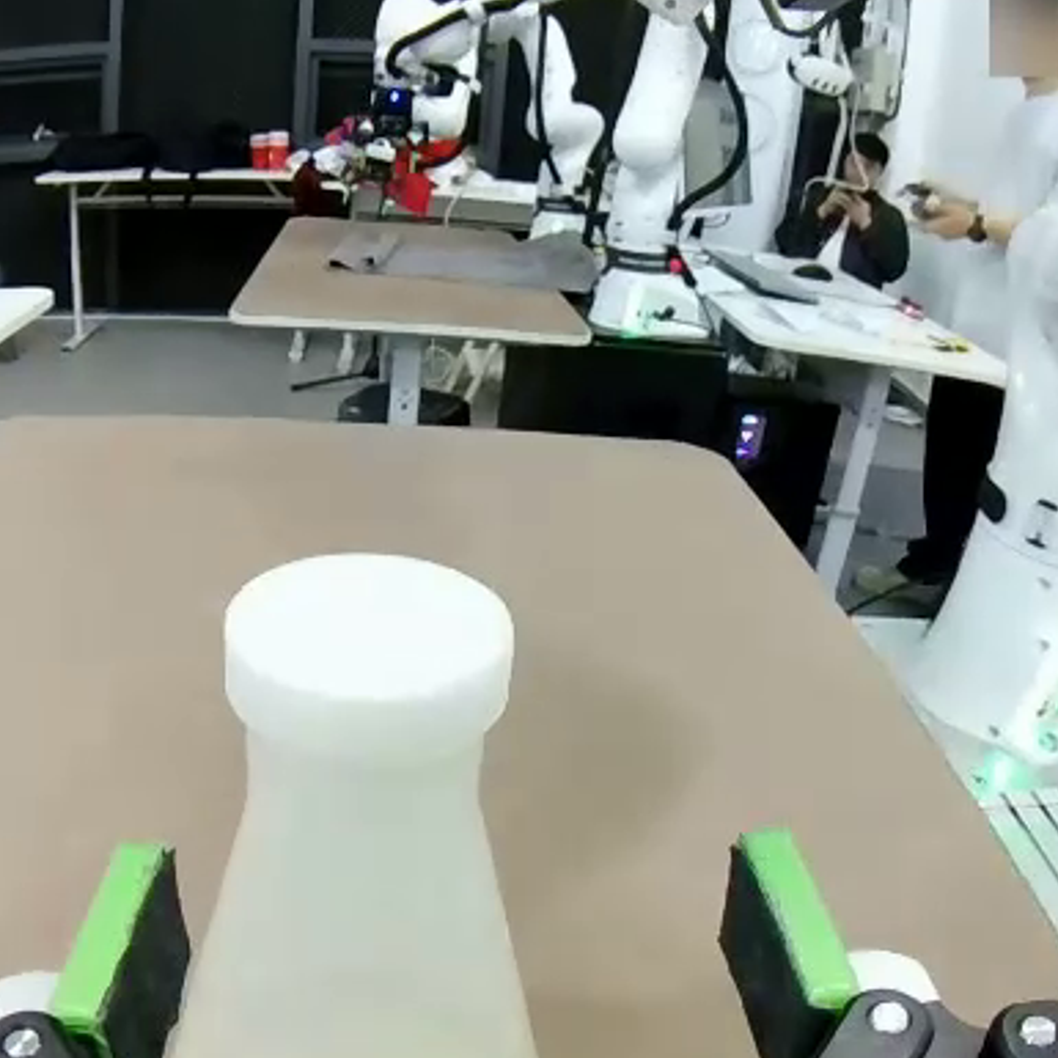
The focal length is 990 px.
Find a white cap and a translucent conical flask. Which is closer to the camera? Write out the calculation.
White cap: pixel (355, 652), depth: about 16.4 cm
Translucent conical flask: pixel (355, 1042), depth: about 18.5 cm
Compare the depths: 16.4 < 18.5
Closer: white cap
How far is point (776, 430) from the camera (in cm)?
269.8
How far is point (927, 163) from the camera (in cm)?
370.8
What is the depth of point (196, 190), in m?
3.93
